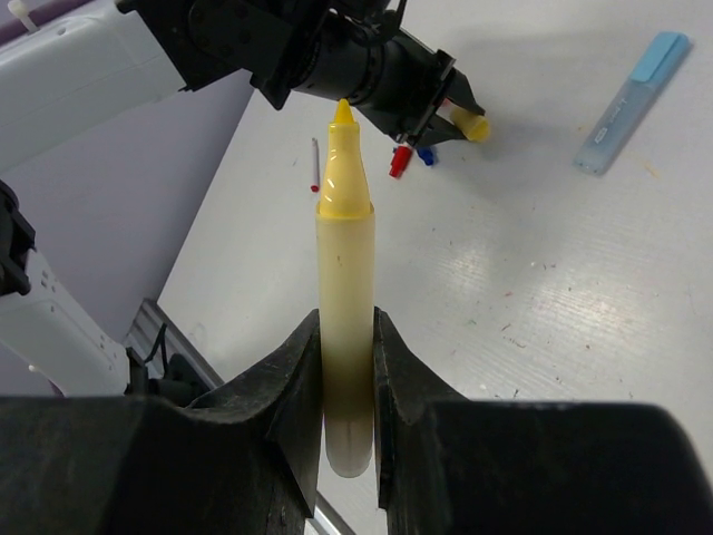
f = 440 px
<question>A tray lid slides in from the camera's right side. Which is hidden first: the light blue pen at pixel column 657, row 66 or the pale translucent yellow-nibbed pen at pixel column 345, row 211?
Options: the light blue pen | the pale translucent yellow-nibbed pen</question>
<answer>the light blue pen</answer>
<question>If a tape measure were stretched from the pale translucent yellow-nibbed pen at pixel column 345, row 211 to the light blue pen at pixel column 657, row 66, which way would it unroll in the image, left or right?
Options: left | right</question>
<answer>right</answer>
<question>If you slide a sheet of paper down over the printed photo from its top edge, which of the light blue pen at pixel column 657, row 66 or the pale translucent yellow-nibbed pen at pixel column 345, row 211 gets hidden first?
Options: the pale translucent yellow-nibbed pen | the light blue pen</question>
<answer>the light blue pen</answer>
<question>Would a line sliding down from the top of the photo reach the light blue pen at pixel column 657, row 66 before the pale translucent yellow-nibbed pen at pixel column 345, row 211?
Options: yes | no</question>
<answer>yes</answer>
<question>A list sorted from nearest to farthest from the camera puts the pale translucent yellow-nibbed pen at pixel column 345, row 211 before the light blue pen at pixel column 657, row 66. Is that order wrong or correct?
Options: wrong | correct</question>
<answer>correct</answer>
